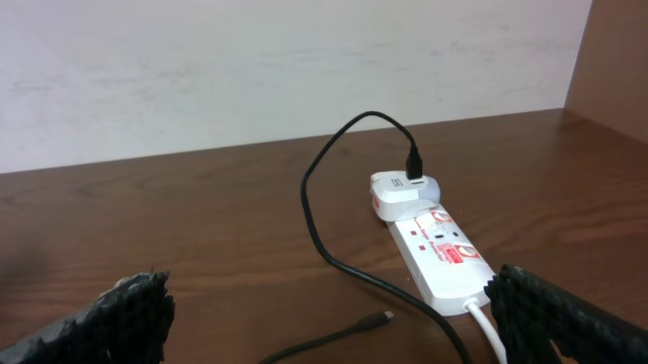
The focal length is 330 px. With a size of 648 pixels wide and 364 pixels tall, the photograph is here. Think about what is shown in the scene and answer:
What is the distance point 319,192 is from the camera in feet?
1.51

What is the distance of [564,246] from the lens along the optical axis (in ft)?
1.10

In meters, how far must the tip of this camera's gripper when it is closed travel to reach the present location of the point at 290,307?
0.22

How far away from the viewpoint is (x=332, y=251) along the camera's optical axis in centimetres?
35.5

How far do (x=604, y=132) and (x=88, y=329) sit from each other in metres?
0.73

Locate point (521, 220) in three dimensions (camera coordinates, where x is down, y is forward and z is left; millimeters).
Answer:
(46, 374, -231)

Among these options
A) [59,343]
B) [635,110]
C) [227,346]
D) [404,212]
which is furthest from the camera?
[635,110]

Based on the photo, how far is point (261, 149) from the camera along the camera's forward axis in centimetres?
59.9

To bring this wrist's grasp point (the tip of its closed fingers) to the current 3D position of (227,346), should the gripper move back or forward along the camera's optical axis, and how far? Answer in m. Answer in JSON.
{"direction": "forward", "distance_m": 0.173}

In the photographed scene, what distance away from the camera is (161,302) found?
90 mm

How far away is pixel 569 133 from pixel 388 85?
323 millimetres

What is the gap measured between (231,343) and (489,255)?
10.18 inches

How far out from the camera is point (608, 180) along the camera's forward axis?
43.3 cm

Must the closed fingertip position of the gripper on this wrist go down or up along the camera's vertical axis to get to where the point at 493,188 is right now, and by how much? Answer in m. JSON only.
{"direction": "up", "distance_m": 0.024}

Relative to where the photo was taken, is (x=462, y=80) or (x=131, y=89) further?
(x=462, y=80)

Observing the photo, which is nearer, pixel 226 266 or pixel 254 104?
pixel 226 266

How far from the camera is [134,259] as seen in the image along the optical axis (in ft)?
1.21

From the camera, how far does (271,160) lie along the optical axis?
558 millimetres

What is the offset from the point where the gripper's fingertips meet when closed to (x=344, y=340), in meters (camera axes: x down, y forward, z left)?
(0.094, 0.170, -0.020)

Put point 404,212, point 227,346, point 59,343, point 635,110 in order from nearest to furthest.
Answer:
point 59,343
point 227,346
point 404,212
point 635,110

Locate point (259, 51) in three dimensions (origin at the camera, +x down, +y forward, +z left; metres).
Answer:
(-0.214, 0.542, 0.101)

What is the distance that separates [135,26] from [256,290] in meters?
0.45

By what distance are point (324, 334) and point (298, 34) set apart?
455 millimetres

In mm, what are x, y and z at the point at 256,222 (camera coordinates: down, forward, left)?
(53, 409, 80)

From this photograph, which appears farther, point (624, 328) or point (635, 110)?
point (635, 110)

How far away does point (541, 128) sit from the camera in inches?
23.12

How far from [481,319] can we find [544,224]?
7.07 inches
